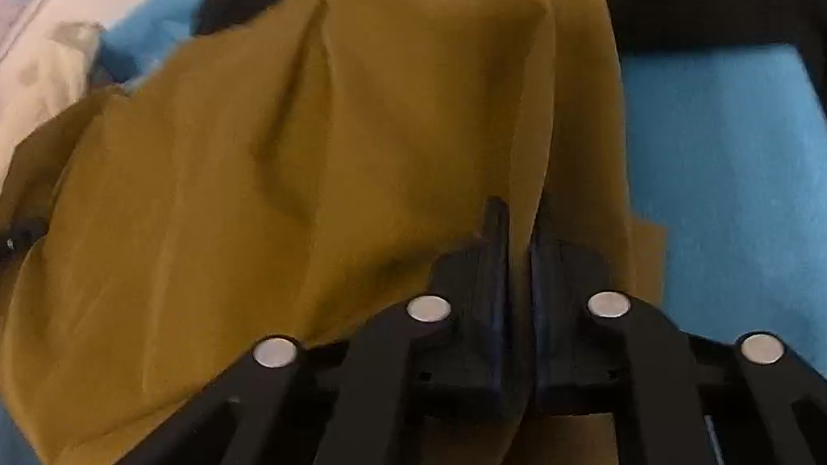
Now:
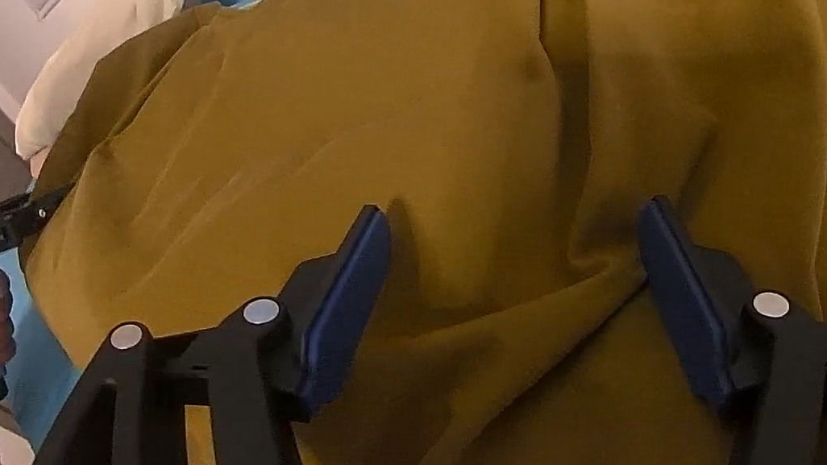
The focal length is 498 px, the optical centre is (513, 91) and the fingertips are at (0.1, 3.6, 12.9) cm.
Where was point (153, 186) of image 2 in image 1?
[63, 286]
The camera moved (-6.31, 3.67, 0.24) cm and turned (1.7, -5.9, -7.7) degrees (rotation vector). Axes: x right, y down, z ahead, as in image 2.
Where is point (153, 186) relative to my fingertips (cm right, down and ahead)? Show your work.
In image 1: (63, 286)
Lens distortion: too large to triangulate
Depth ≈ 17.7 cm
Right of the camera ≈ -16.1 cm
Down from the camera ≈ 4.3 cm
From the fingertips = (right, down, depth) − fingertips = (-16.1, 4.3, 17.7) − (0.1, 3.6, 12.9) = (-16.2, 0.7, 4.8) cm
Between the fingers? no
